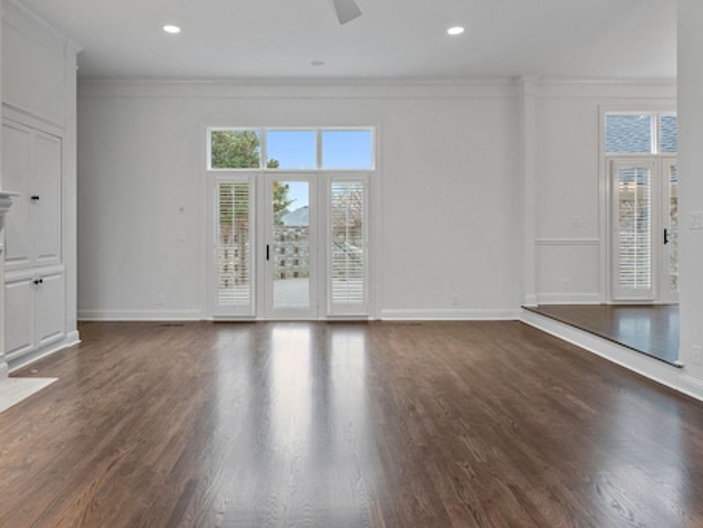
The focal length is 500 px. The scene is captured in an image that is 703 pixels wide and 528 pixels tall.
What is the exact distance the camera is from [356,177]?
6676 mm

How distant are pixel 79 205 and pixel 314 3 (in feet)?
13.6

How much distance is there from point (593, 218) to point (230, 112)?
5.07m

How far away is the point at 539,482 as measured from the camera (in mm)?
2356

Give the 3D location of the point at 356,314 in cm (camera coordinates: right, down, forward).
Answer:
(5, 67, 671)

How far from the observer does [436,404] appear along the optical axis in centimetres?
340

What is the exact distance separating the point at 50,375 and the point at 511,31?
17.7ft

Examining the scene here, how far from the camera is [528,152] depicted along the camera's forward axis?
6.71 metres

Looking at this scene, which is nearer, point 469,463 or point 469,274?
point 469,463

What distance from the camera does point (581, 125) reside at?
22.7 ft

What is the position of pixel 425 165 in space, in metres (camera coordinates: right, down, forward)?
(0.98, -1.32, 6.75)

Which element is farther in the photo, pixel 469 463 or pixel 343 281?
pixel 343 281

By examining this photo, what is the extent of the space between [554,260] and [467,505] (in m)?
5.39

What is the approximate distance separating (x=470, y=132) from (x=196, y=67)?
365 centimetres

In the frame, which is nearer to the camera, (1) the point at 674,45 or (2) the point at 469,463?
(2) the point at 469,463

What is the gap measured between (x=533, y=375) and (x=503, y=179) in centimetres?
341

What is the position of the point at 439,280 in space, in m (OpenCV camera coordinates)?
(1.17, 0.21, 6.80)

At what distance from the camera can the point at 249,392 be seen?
3.59 metres

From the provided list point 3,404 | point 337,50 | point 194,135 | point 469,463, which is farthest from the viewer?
point 194,135

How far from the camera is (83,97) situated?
6.27m

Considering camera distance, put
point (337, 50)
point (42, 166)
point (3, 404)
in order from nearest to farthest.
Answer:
point (3, 404) < point (42, 166) < point (337, 50)

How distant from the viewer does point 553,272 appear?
6.93 metres

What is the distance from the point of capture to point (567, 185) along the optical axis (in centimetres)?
692
